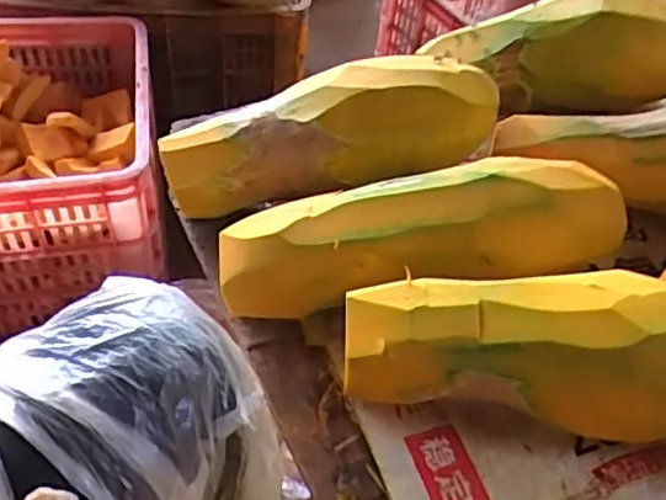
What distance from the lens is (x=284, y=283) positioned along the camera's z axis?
52.1 centimetres

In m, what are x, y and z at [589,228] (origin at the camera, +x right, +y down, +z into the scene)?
(0.192, -0.016, 0.530)

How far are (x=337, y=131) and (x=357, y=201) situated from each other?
0.251 feet

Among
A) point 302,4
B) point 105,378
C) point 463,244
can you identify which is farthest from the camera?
point 302,4

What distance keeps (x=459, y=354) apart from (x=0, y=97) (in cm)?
76.2

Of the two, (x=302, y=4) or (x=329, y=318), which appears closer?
(x=329, y=318)

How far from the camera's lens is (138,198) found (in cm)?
81.9

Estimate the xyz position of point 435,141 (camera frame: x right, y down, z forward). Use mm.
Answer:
(85, -91, 589)

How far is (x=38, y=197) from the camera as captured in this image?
30.75 inches

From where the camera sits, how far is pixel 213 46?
1051 millimetres

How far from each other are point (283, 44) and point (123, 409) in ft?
2.635

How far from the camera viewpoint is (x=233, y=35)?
40.71 inches

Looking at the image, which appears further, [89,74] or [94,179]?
[89,74]

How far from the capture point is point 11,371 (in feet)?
1.134

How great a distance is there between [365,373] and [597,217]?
8.50 inches

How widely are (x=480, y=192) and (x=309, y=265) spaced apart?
0.137 meters

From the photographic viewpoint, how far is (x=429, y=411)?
51.3 centimetres

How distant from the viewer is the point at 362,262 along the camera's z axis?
51.1 centimetres

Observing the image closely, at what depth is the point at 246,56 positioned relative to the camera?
3.508ft

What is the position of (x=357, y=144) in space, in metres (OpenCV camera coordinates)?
(0.020, -0.087, 0.581)

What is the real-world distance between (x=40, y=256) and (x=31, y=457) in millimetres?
584

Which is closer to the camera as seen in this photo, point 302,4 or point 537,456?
point 537,456

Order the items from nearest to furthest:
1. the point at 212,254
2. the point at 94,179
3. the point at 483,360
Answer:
the point at 483,360, the point at 212,254, the point at 94,179
